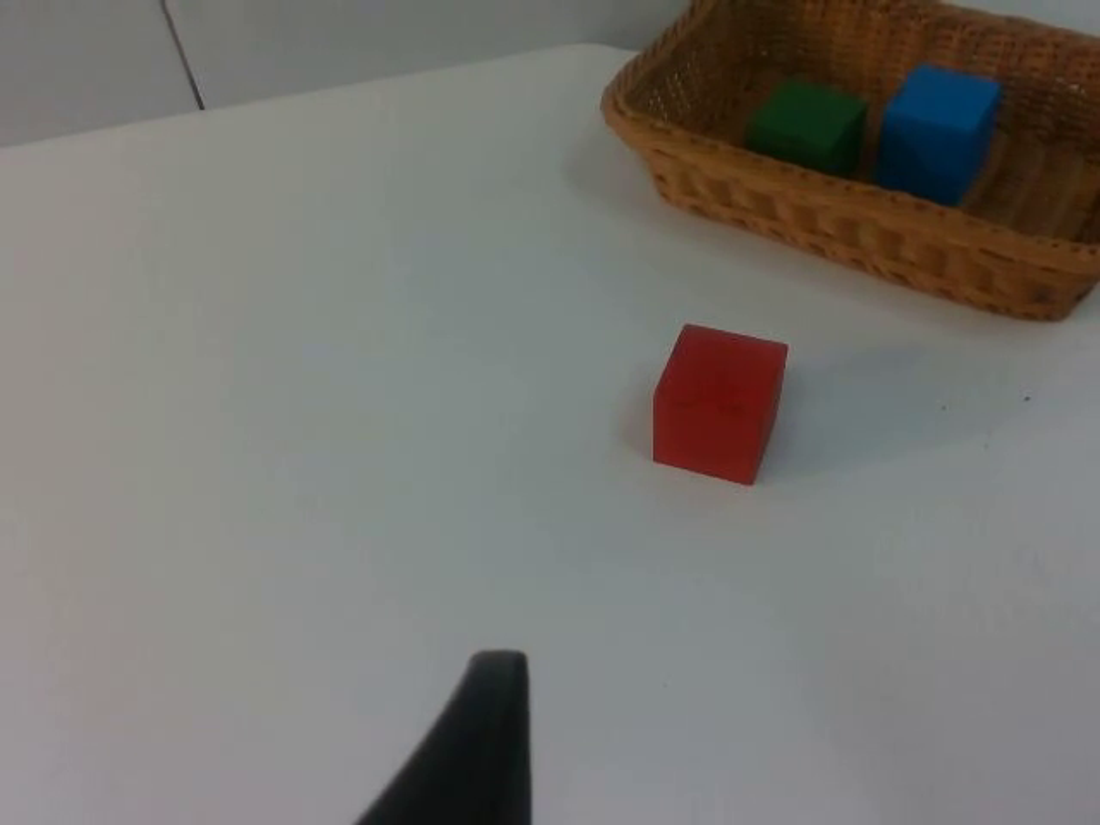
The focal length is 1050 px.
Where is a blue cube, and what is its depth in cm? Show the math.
Pixel: (941, 119)
Opposite edges: (882, 120), (989, 147)
Apparent span = sqrt((989 - 882)**2 + (147 - 120)**2) = 110 px
Real span ~ 6.4 cm
Depth = focal length * real span / apparent span = 1050 * 6.4 / 110 = 61.1 cm
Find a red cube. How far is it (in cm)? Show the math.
Pixel: (715, 399)
Opposite edges: (698, 472), (732, 334)
Apparent span = sqrt((732 - 698)**2 + (472 - 334)**2) = 142 px
Real span ~ 6.7 cm
Depth = focal length * real span / apparent span = 1050 * 6.7 / 142 = 49.5 cm
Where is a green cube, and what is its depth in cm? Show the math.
Pixel: (808, 124)
Opposite edges: (759, 110), (861, 140)
Apparent span = sqrt((861 - 759)**2 + (140 - 110)**2) = 106 px
Real span ~ 6.0 cm
Depth = focal length * real span / apparent span = 1050 * 6.0 / 106 = 59.4 cm
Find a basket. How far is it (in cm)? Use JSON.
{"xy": [1018, 250], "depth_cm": 49.4}
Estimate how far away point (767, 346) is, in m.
0.48
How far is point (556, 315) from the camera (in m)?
0.58
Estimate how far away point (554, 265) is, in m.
0.60
